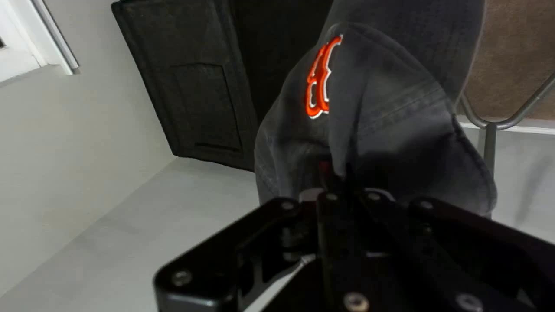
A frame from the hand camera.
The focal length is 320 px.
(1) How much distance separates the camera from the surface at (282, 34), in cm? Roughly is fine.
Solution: 103 cm
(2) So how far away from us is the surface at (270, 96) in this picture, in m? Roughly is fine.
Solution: 1.03 m
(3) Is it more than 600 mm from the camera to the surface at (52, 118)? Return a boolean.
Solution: true
